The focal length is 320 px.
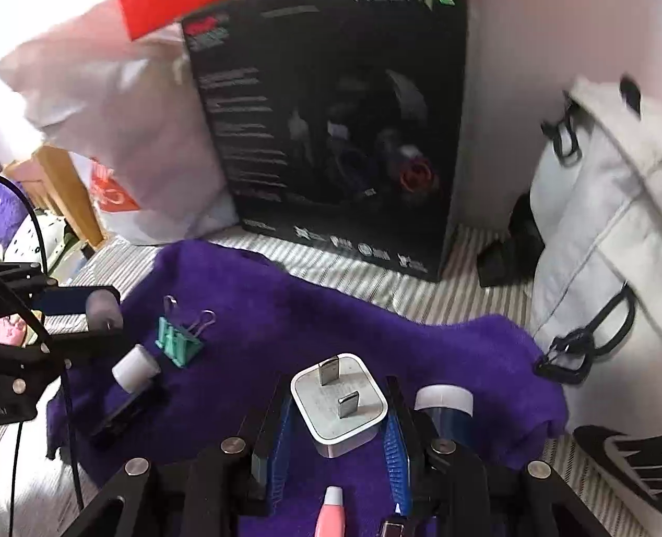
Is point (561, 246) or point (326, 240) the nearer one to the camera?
point (561, 246)

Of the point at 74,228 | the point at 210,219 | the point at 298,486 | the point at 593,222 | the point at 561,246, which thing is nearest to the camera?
the point at 593,222

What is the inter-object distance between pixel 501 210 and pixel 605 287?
19.1 cm

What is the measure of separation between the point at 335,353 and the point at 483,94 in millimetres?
240

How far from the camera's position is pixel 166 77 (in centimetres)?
23.3

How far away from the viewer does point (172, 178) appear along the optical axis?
10.63 inches

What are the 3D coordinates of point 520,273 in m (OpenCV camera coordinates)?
(0.163, 0.001, 0.243)

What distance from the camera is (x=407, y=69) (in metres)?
0.152

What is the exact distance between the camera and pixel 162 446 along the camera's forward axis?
183 millimetres

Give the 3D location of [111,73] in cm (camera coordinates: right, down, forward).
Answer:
(-18.0, -16.8, 18.3)

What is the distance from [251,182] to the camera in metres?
0.280

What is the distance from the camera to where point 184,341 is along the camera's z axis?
222mm

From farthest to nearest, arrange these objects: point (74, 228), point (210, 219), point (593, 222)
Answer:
point (74, 228)
point (210, 219)
point (593, 222)

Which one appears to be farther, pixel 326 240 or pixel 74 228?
pixel 74 228

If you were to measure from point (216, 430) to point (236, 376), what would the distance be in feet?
0.143

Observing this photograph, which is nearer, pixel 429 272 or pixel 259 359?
pixel 259 359

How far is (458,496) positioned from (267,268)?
214mm

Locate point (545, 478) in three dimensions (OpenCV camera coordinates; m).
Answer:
(0.053, 0.050, 0.053)

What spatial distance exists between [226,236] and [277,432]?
11.46 inches

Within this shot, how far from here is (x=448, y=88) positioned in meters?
0.149

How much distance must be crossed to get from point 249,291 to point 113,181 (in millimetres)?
165

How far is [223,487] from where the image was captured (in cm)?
5.7

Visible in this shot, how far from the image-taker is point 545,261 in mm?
154
